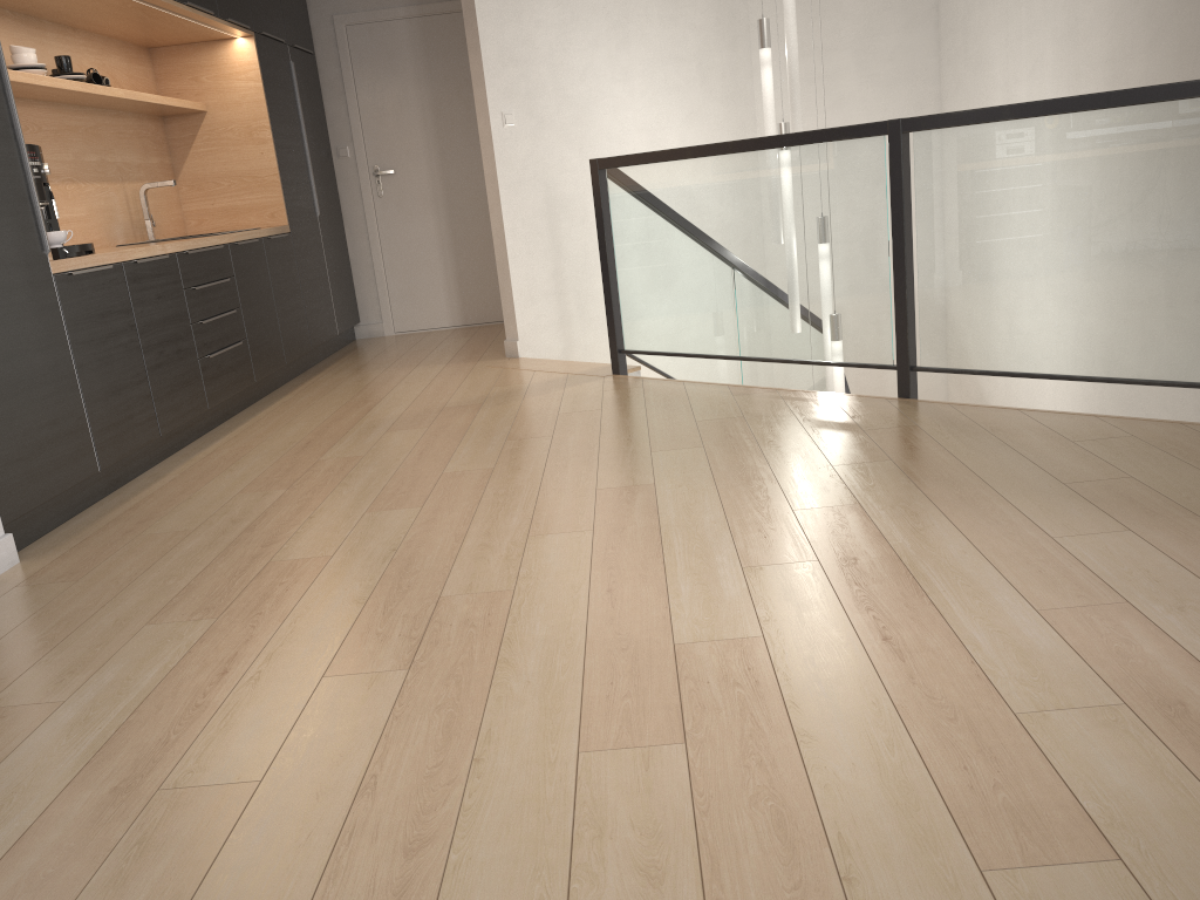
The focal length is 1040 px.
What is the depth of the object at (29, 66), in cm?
420.1
